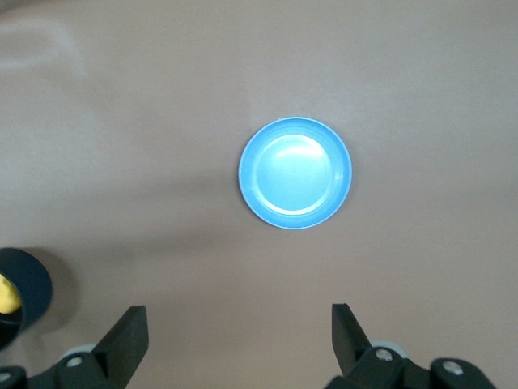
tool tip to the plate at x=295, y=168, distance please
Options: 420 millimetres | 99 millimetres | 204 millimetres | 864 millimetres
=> 420 millimetres
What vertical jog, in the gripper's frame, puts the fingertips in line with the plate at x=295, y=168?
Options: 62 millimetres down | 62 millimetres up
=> 62 millimetres up
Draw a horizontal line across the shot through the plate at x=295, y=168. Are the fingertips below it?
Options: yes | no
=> yes
